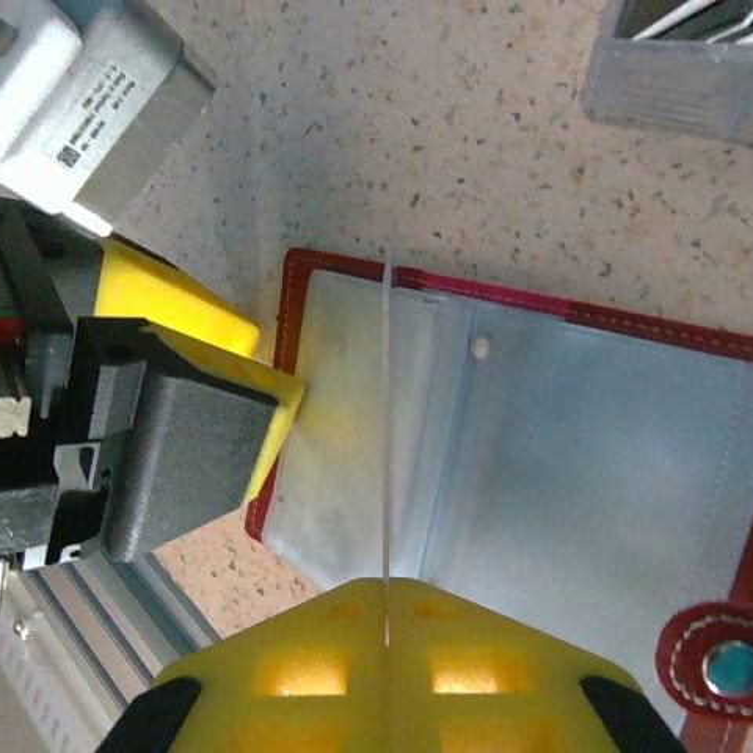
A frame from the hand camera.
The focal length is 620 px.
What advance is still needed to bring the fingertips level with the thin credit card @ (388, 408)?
9.2 centimeters
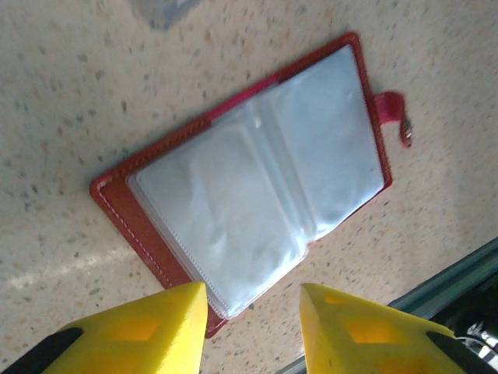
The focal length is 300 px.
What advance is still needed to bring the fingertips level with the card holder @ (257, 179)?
6.9 centimeters
